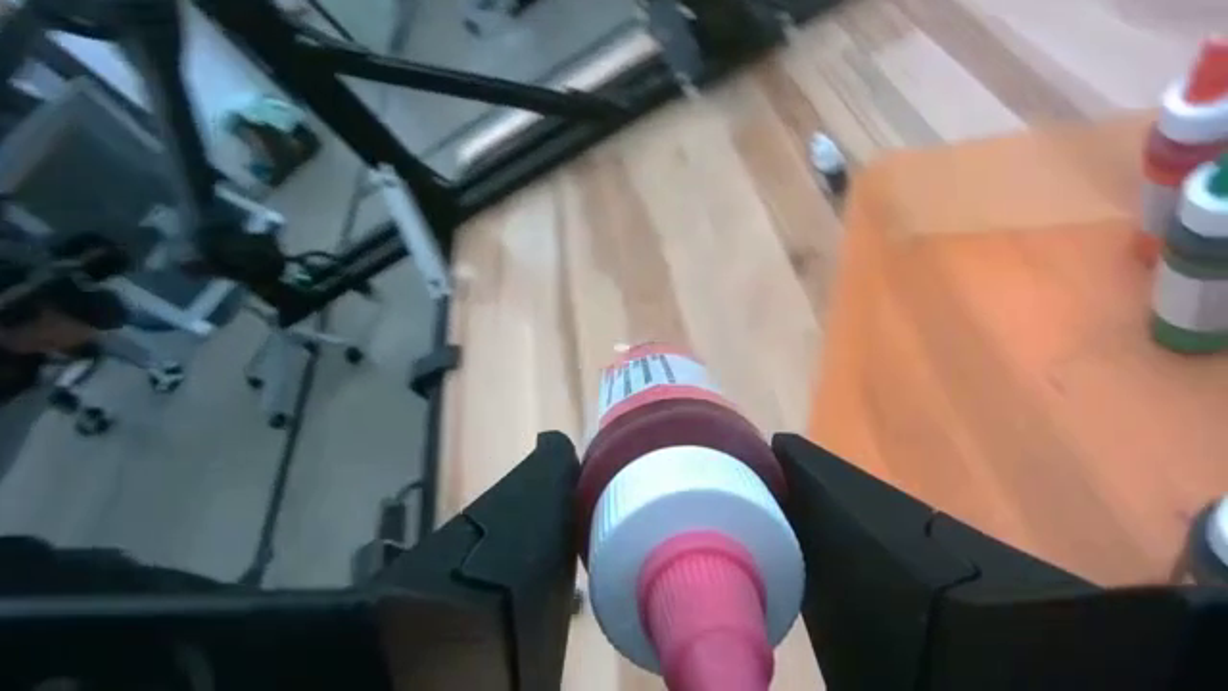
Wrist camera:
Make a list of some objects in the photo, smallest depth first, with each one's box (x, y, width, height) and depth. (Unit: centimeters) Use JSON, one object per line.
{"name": "orange sheet", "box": [810, 113, 418, 469], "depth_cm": 34.4}
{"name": "black metal frame", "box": [194, 0, 589, 537], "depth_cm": 58.8}

